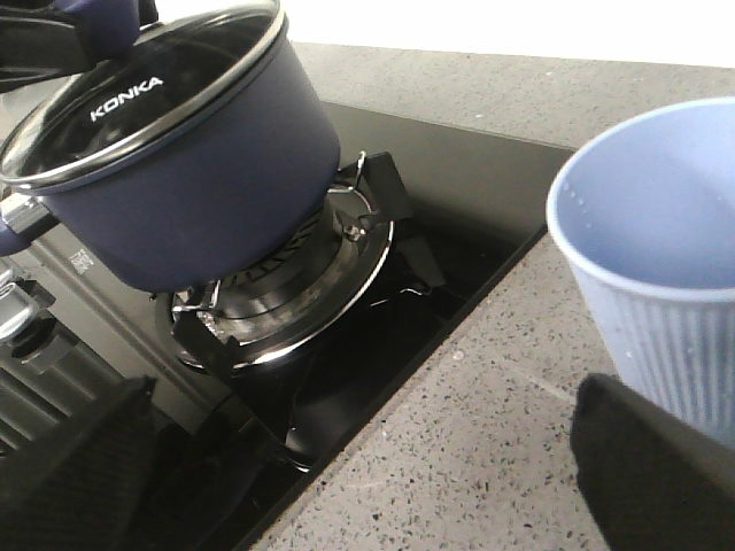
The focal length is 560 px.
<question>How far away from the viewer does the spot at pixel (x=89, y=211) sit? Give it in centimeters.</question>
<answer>26.2</answer>
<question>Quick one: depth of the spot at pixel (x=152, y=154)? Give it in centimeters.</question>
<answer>24.1</answer>
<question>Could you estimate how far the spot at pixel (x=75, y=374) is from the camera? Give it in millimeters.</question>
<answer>403</answer>
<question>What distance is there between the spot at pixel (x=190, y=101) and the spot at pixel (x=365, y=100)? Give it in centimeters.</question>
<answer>31.3</answer>
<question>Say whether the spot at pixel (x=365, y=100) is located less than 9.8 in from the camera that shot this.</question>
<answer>no</answer>
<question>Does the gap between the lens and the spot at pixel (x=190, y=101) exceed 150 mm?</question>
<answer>yes</answer>
